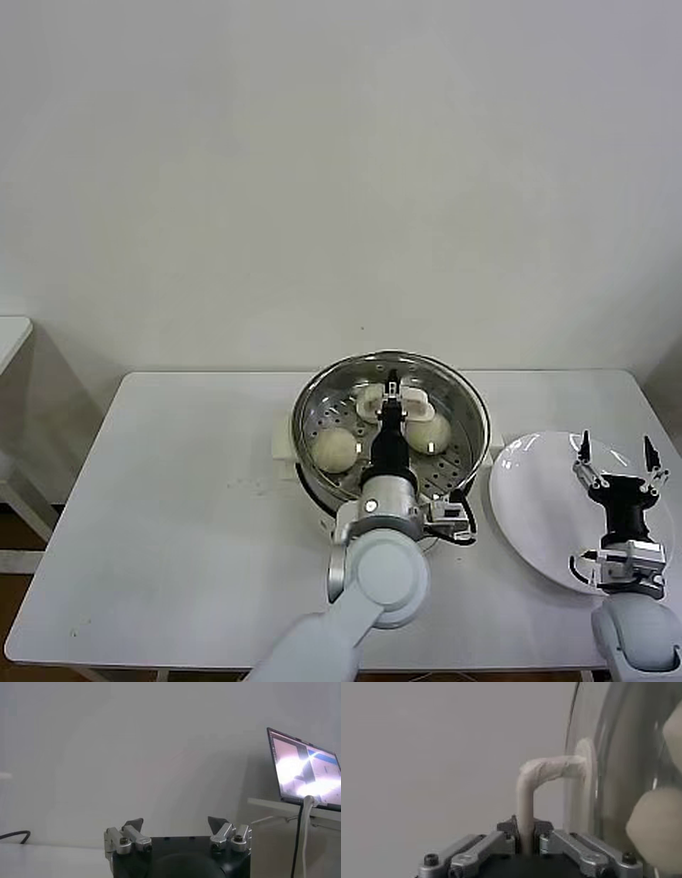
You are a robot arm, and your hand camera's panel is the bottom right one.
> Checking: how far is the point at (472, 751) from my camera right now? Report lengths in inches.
about 19.6 in
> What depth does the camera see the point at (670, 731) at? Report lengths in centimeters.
about 24.3 cm
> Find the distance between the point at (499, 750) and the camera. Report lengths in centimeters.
about 50.0 cm
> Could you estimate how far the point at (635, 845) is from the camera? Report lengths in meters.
about 0.271 m
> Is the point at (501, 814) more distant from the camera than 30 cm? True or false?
true
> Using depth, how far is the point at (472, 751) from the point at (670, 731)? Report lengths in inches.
about 12.6 in
